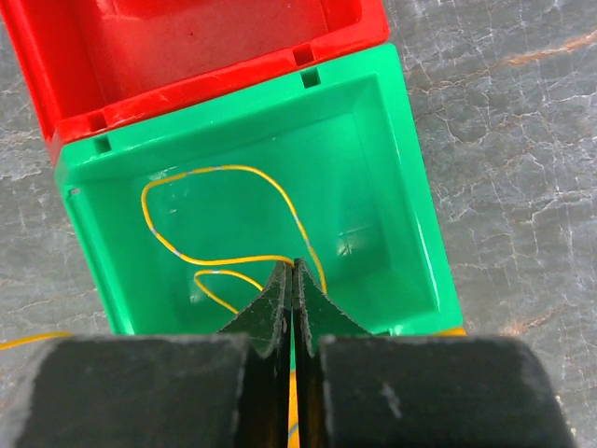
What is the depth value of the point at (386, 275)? 21.5 centimetres
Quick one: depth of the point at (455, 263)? 22.9 centimetres
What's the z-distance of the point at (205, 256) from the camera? 23.1 centimetres
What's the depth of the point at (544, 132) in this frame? 21.8 centimetres
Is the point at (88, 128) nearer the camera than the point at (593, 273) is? yes
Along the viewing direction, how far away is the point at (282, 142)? 22.0 centimetres
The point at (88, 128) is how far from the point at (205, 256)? 10.6 centimetres
